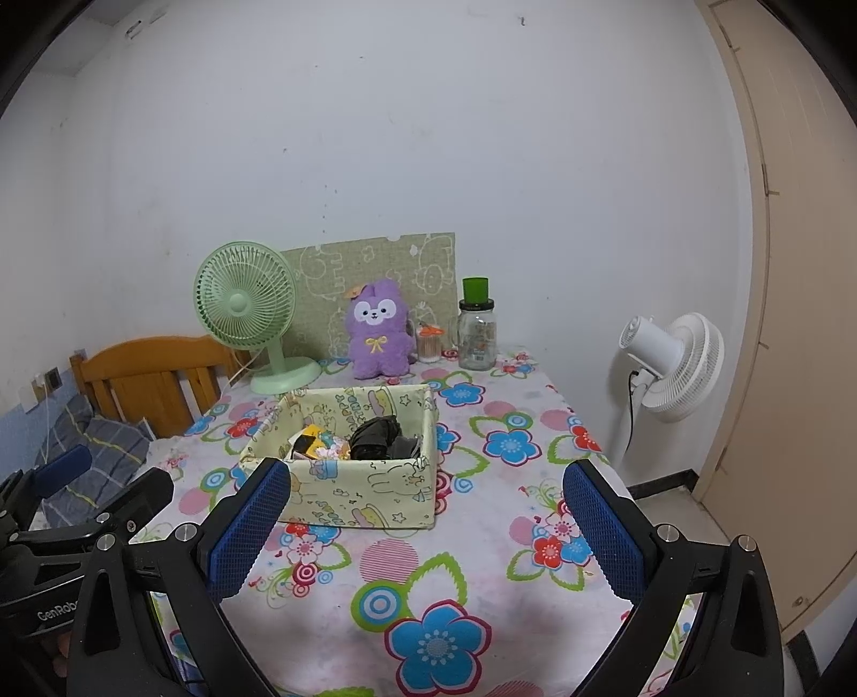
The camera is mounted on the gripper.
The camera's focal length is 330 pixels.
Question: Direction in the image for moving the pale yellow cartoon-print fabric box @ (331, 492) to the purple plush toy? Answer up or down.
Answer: up

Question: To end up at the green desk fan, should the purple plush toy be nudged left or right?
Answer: left

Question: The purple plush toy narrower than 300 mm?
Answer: yes

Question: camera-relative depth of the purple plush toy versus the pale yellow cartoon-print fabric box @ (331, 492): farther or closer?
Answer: farther

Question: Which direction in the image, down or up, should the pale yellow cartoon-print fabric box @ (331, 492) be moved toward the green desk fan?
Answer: up

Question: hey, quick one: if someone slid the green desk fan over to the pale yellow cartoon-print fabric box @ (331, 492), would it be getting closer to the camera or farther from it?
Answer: closer

